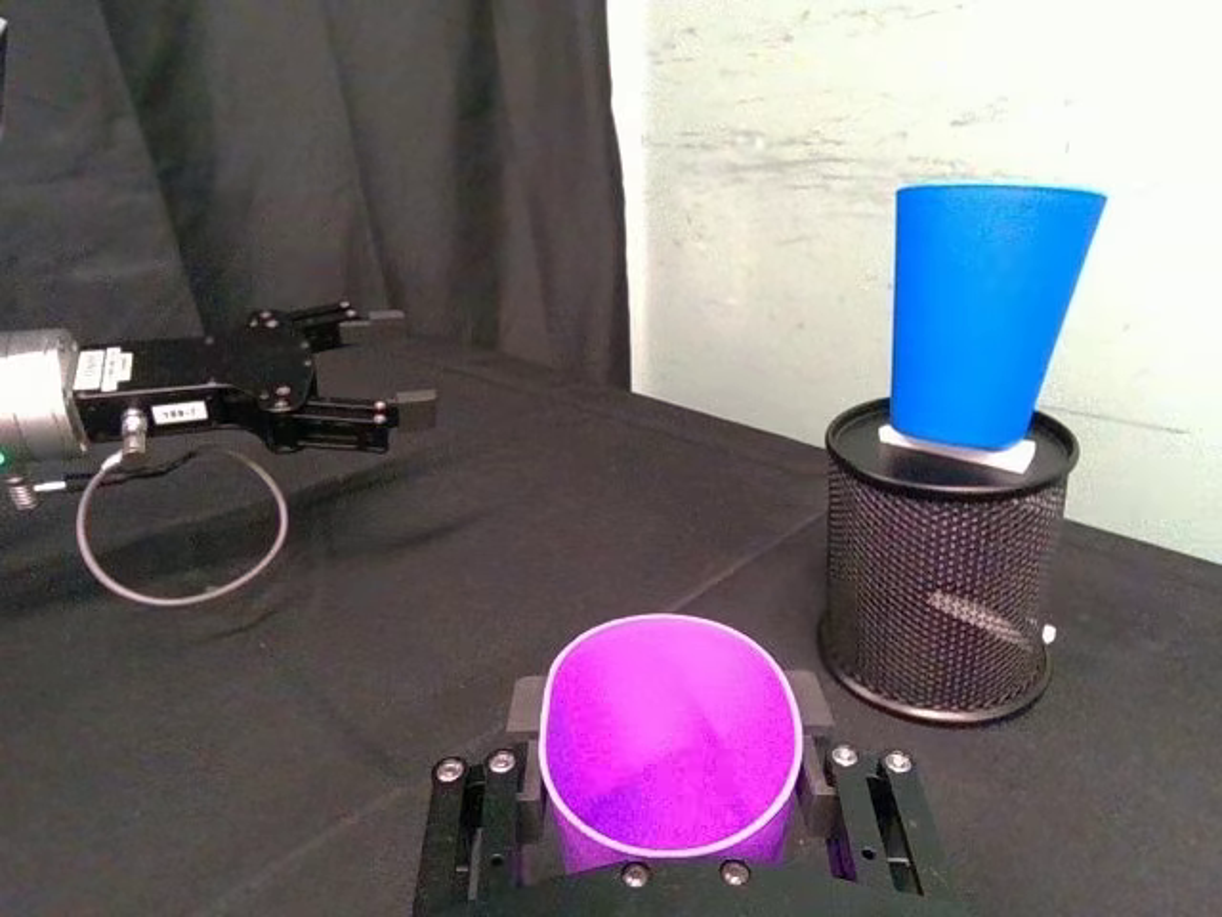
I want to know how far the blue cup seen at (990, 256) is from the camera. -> 22.6 cm
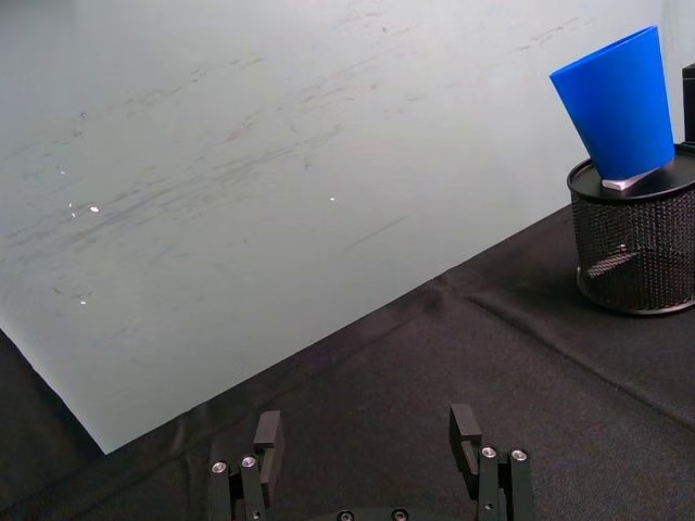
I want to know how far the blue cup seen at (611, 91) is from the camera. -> 26.0 cm
